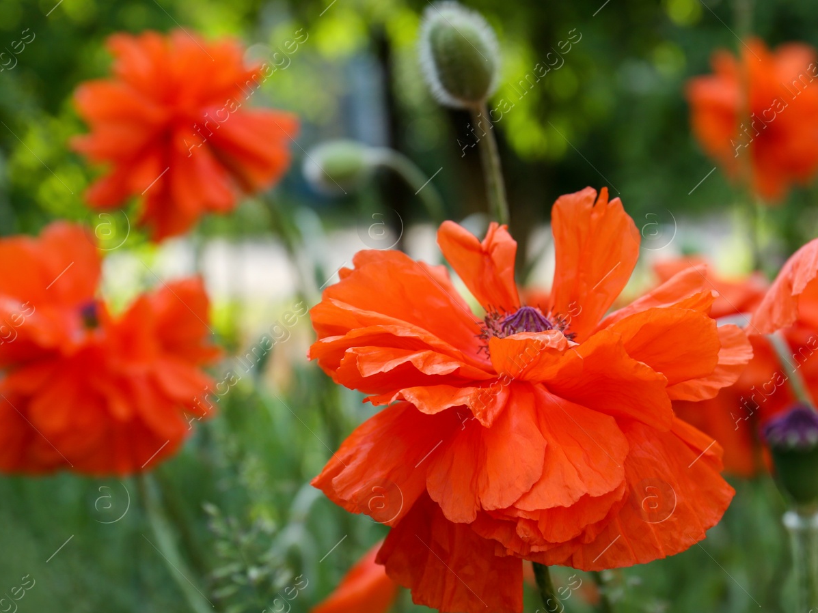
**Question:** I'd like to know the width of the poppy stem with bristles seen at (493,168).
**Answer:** 0.004 metres

